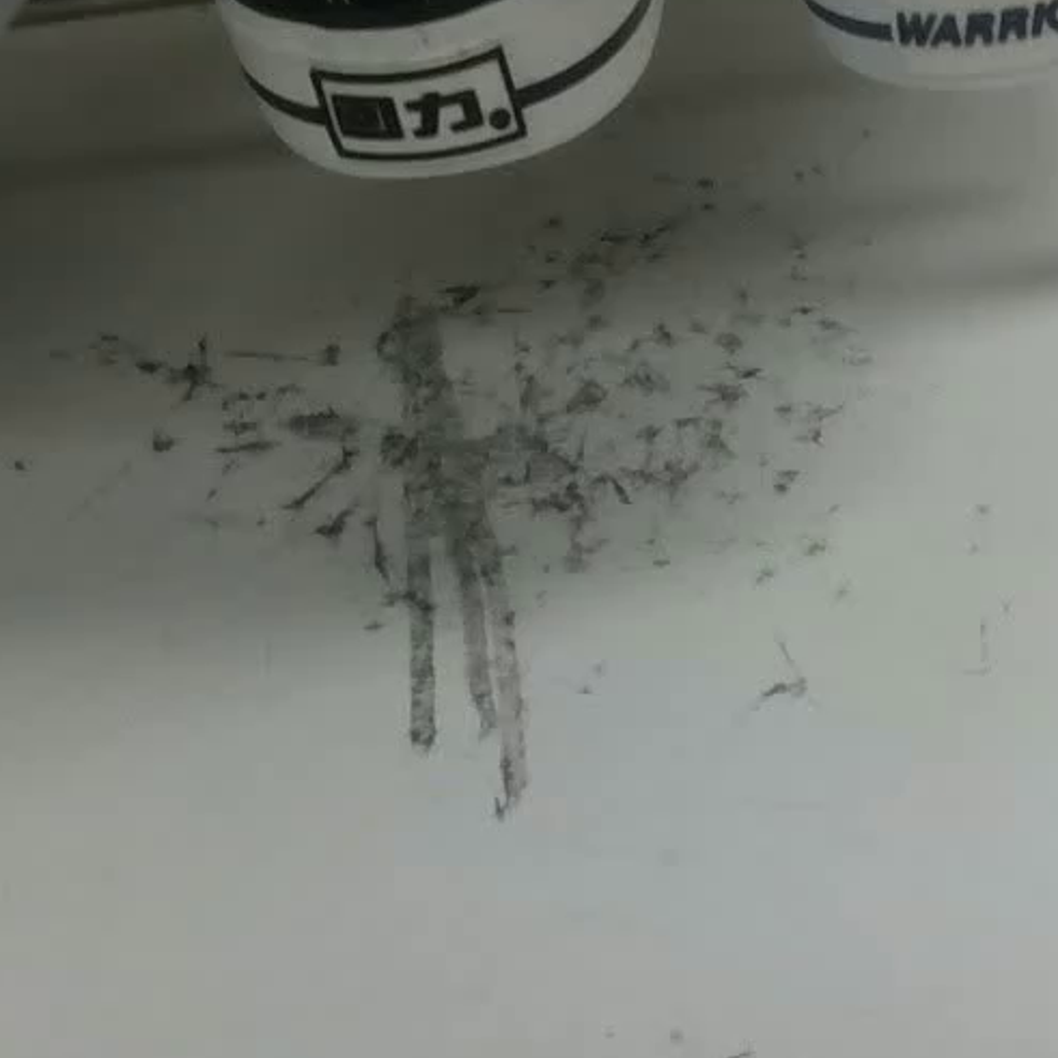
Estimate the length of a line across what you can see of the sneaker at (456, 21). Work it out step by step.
Physical size ≈ 6.6 cm
Opposite edges: (225, 21), (658, 21)
Apparent size = 658 − 225 = 433 px
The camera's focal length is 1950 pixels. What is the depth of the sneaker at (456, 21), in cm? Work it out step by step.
Distance = focal length × physical size / apparent size = 1950 × 6.6 / 433 = 29.7 cm
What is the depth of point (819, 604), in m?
0.338
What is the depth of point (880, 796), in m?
0.304
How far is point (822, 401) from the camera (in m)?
0.379
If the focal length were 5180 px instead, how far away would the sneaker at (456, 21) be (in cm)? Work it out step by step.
Distance = focal length × physical size / apparent size = 5180 × 6.6 / 433 = 79.0 cm
